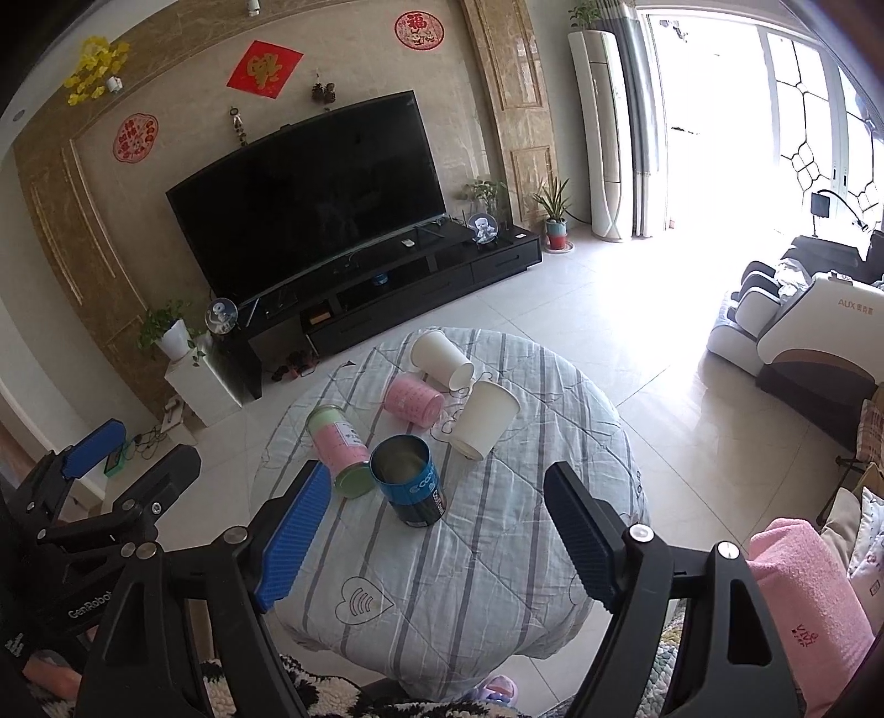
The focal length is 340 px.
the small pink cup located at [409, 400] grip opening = 8 centimetres.
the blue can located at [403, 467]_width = 6 centimetres.
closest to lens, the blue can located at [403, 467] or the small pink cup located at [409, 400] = The blue can.
